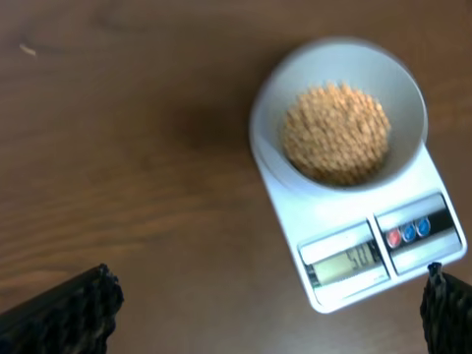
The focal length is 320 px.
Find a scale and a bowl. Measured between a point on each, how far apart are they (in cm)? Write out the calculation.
Scale: pixel (375, 229), depth ~ 28.2 cm
Bowl: pixel (335, 60), depth ~ 26.0 cm
Difference across the image ~ 14.7 cm
Depth difference = 28.2 - 26.0 = 2.2 cm
Straight-line distance = sqrt(difference across the image**2 + depth difference**2) = sqrt(14.7**2 + 2.2**2) = 14.9 cm
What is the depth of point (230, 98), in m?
0.33
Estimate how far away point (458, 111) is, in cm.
33.1
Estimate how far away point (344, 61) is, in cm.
26.0
